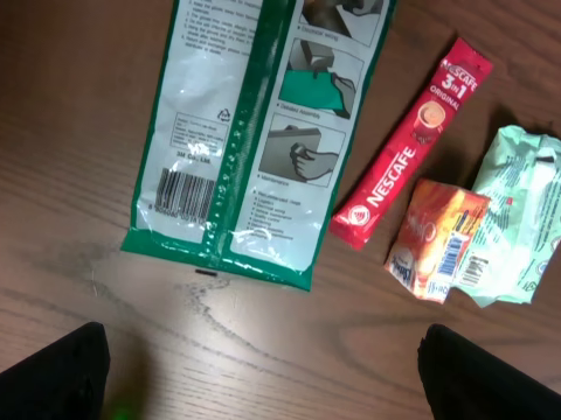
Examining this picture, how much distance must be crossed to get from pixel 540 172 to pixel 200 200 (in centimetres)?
23.4

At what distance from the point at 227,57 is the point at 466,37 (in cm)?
16.4

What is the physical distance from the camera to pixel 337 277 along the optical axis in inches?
11.59

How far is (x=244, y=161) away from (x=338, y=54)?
0.089 metres

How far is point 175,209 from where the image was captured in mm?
254

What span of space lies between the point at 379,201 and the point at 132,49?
195 millimetres

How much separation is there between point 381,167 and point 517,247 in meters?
0.111

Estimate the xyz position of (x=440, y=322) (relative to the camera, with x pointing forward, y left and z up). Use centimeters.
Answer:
(31.3, -12.9, -9.1)

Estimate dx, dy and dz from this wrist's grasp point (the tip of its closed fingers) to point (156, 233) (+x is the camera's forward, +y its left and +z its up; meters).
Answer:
(0.163, 0.080, 0.017)

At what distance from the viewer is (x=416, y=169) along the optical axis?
0.920 ft

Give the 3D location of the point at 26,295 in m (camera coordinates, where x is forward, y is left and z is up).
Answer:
(0.272, 0.190, -0.064)

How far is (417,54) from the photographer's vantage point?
26.2cm

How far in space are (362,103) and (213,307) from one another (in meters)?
0.184

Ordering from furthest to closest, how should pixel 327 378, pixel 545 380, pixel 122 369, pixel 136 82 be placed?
1. pixel 545 380
2. pixel 327 378
3. pixel 122 369
4. pixel 136 82

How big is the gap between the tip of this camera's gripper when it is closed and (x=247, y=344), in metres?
0.219

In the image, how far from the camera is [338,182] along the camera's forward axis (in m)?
0.264

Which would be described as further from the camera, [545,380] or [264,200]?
[545,380]

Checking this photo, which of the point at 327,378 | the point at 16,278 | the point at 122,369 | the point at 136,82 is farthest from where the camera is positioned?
the point at 327,378

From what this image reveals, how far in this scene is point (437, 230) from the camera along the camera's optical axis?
239mm

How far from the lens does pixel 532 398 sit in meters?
0.062

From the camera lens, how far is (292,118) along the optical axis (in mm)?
245

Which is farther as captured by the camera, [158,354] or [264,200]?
[158,354]

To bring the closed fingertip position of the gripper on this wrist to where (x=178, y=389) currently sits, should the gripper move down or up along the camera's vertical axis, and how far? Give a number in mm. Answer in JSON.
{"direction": "down", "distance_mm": 112}

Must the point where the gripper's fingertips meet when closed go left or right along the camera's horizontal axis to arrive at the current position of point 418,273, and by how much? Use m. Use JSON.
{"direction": "right", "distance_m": 0.093}

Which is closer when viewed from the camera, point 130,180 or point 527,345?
point 130,180

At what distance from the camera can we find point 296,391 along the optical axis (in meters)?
0.315

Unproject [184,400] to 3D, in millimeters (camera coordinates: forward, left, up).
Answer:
(306, 79, -157)
